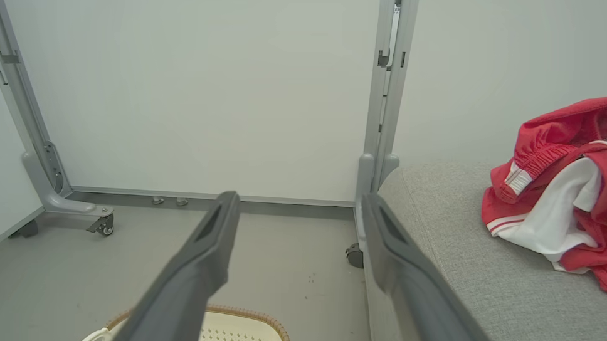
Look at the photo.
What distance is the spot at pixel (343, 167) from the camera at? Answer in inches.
34.5 in or so.
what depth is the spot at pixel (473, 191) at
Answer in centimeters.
It's about 44.3 cm away.
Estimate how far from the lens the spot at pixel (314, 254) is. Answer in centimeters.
I'd say 82.3 cm.
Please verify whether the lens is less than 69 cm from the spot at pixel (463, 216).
Yes
